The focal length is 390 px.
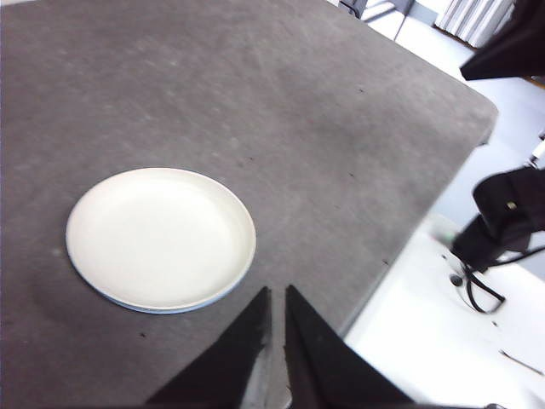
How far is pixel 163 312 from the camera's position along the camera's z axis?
0.410 m

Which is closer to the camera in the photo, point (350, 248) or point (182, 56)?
point (350, 248)

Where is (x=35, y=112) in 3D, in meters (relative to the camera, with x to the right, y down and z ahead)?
(-0.342, -0.130, 0.546)

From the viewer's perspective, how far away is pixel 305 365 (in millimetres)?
82

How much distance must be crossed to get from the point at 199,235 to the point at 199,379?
16.48 inches

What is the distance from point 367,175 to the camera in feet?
2.106

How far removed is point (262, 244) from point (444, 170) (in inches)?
15.62

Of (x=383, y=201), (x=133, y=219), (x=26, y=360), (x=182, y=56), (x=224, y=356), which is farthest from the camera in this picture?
(x=182, y=56)

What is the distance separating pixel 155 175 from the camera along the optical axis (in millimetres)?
512

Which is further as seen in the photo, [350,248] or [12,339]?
[350,248]

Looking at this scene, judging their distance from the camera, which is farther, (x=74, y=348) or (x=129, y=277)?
(x=129, y=277)

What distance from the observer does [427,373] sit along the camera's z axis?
0.445 m

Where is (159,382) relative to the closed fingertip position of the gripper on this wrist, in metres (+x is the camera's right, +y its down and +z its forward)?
(-0.115, 0.140, 0.250)

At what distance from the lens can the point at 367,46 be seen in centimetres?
94.5

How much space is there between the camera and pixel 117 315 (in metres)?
0.401

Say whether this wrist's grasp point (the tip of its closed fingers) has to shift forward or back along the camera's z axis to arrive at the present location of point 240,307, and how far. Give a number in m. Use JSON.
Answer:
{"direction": "forward", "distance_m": 0.318}

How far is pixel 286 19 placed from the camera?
927 millimetres

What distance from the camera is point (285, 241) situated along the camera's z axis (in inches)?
20.23

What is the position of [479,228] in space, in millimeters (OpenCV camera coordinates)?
(271, 32, 526)

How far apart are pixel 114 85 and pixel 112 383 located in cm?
45.7

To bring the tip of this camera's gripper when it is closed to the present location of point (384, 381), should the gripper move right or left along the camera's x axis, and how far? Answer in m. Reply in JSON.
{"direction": "right", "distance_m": 0.018}

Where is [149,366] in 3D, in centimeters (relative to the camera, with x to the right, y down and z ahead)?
(-12.6, 15.8, 37.9)

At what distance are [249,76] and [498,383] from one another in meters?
0.622

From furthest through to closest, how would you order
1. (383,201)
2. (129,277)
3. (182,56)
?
(182,56) > (383,201) > (129,277)

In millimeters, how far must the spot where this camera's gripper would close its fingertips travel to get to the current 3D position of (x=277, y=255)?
376

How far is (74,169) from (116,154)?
57mm

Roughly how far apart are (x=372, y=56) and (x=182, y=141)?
21.99 inches
